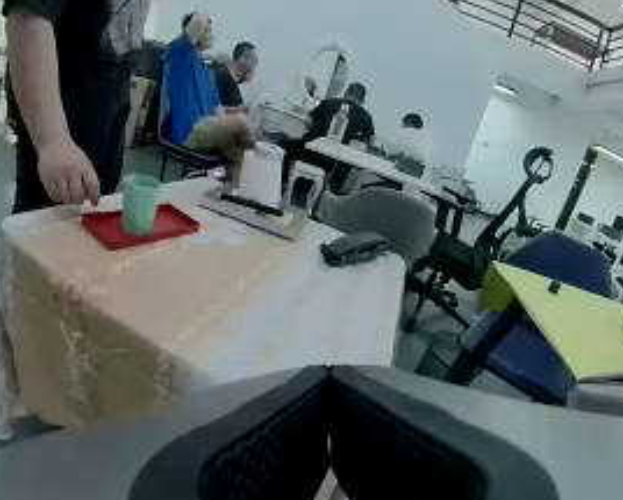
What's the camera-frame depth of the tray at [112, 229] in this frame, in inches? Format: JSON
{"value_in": 21.8}

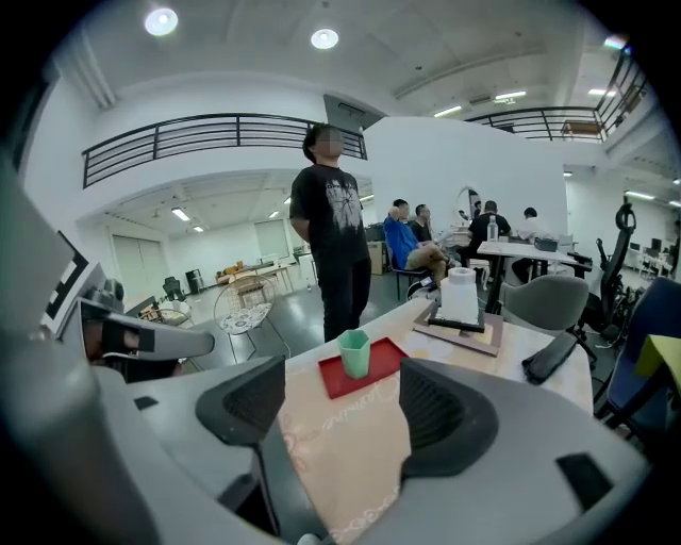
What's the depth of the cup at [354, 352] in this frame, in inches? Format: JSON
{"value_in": 11.2}

